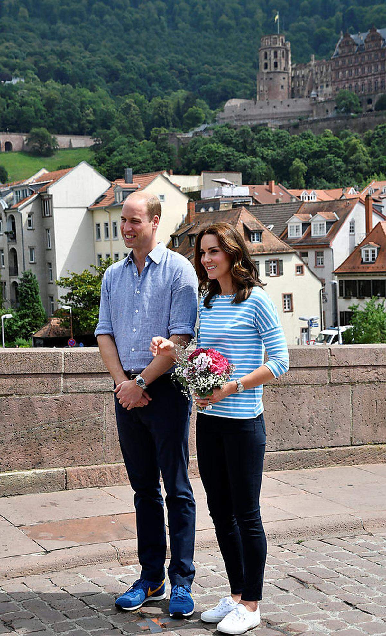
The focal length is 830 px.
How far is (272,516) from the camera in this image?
5164 mm

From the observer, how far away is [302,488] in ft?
19.5

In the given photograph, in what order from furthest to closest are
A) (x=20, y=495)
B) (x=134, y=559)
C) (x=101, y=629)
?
(x=20, y=495), (x=134, y=559), (x=101, y=629)

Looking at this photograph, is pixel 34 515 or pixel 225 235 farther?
pixel 34 515

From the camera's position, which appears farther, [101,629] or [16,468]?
[16,468]

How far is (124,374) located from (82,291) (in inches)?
1569

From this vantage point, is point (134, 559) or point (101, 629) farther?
point (134, 559)

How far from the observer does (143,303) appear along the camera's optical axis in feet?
12.7

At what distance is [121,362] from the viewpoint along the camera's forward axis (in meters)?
3.96

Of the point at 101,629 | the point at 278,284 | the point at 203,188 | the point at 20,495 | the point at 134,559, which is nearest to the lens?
the point at 101,629

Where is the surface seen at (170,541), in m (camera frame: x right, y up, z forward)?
(-0.11, -1.11, 4.11)

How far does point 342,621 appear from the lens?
12.1 ft

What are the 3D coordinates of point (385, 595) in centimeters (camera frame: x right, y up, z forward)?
(93, -134, 398)

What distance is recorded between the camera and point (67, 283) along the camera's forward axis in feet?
147

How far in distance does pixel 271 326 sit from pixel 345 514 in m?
2.07

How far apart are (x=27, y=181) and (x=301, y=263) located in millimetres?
30865

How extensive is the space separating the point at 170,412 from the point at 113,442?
2258 mm

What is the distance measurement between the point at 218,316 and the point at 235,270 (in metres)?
0.22

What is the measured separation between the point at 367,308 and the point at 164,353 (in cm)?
3996

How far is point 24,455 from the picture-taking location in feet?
18.7

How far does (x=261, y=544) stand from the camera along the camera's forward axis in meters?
3.67

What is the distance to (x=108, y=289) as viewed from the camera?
4.05 metres

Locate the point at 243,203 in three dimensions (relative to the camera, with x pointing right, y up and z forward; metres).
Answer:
(3.89, 8.86, 63.84)
